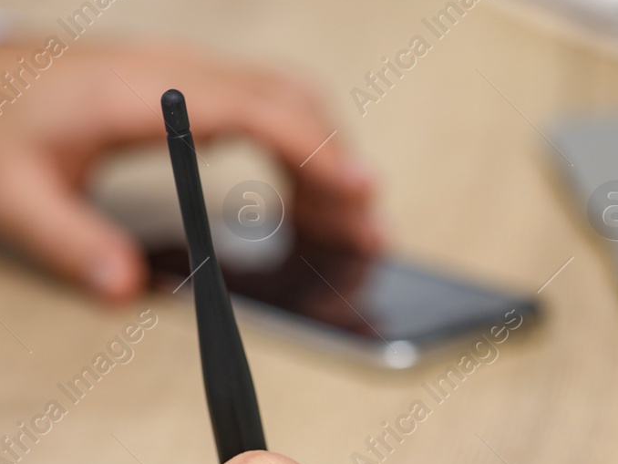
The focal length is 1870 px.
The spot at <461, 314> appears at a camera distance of 26.3 in.
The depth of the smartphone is 26.9 in.
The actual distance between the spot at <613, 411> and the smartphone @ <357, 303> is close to 4.5 in.
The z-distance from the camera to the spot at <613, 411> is 24.5 in.
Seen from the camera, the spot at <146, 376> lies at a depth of 25.7 in.
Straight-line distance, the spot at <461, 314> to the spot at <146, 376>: 4.5 in.
